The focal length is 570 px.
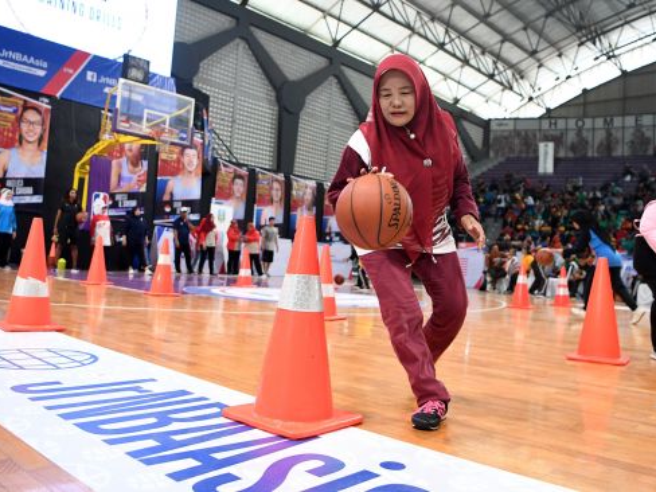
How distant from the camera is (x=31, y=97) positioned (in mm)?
12555

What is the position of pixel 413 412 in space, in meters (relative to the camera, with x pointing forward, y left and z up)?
(2.38, -0.35, -0.69)

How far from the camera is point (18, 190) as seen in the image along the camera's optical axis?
487 inches

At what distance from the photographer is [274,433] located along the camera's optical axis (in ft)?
6.33

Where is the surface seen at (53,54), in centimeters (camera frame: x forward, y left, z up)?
(1308, 630, 439)

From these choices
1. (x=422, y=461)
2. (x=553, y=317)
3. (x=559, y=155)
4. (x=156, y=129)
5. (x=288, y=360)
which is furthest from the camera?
(x=559, y=155)

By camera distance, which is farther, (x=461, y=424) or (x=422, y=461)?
(x=461, y=424)

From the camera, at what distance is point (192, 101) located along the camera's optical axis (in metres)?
14.4

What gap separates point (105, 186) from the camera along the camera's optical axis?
13741 millimetres

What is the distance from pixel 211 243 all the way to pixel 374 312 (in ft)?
26.6

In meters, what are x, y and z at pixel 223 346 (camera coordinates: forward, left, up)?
(3.76, 0.69, -0.66)

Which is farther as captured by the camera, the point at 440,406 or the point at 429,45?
the point at 429,45

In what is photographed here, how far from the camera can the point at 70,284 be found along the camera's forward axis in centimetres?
810

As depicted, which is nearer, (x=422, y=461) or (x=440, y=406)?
(x=422, y=461)

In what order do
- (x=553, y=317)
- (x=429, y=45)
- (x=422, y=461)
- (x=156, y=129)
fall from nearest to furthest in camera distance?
1. (x=422, y=461)
2. (x=553, y=317)
3. (x=156, y=129)
4. (x=429, y=45)

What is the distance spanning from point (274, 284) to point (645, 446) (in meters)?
10.3

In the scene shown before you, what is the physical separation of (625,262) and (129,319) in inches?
584

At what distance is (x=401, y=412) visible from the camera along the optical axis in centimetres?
237

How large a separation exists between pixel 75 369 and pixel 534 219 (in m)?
22.6

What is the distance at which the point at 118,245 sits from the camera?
1425 cm

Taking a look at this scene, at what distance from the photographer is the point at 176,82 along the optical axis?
16.2m

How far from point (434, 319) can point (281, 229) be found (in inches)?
646

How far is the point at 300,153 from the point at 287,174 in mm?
2094
